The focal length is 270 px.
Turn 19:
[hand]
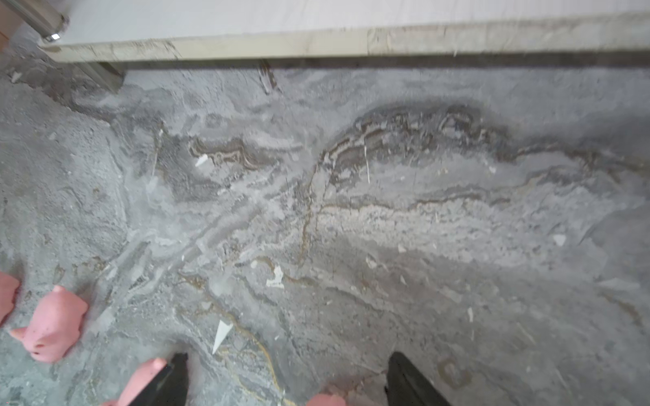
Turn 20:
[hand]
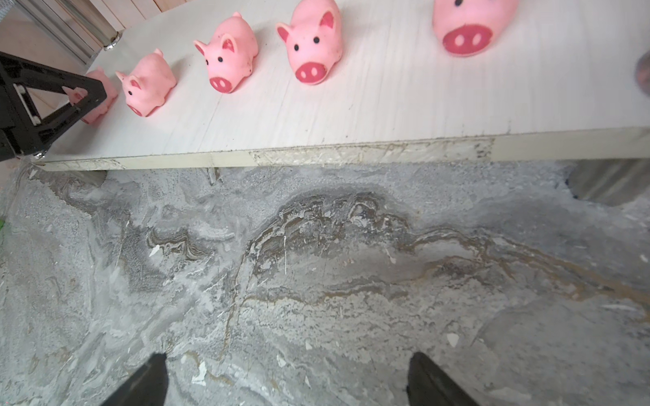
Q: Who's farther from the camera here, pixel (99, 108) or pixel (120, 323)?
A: Pixel (99, 108)
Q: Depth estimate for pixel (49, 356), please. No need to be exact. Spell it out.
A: Twenty-two centimetres
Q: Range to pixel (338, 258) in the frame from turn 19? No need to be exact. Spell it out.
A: Eighteen centimetres
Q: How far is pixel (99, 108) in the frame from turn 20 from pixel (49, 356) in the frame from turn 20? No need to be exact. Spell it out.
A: Twenty-three centimetres
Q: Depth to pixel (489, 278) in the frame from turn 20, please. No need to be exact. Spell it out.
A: Fifteen centimetres
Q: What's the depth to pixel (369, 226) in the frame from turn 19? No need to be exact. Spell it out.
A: Eighteen centimetres
